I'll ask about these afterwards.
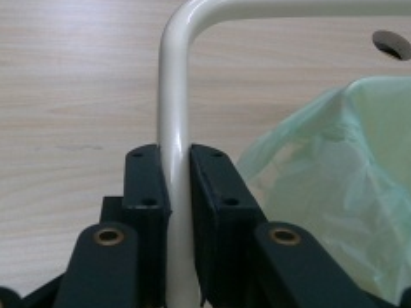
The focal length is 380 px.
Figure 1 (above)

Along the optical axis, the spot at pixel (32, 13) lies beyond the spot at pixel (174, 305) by 10.5 inches.
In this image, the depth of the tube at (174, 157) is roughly 3.9 inches.
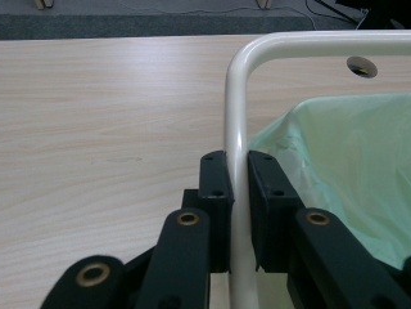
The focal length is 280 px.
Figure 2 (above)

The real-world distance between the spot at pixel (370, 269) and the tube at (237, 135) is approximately 2.5 inches.
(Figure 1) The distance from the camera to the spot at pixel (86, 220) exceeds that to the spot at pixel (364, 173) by 4.2 inches.
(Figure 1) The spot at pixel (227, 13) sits 5.4 inches from the camera.
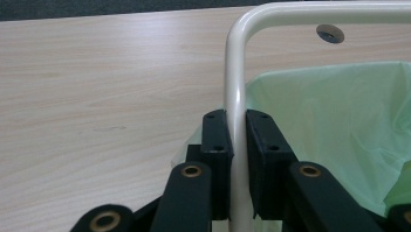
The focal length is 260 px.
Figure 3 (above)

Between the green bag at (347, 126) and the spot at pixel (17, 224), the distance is 11.9 inches.
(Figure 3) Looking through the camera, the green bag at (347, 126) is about 7.6 inches away.
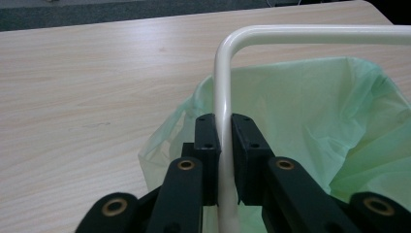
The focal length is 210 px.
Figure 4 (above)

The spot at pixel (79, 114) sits 11.1 inches from the camera.
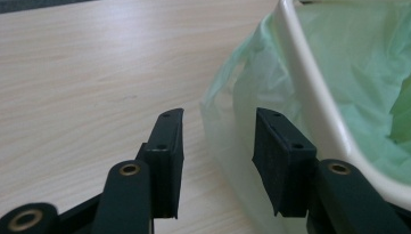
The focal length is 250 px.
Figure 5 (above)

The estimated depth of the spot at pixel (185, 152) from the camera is 10.9 inches.
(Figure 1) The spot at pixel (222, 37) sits 16.0 inches from the camera.
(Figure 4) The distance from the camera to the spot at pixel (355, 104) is 7.0 inches.
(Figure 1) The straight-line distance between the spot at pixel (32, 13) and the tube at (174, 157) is 13.2 inches.
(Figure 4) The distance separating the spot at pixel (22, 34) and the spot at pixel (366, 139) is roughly 19.3 inches.
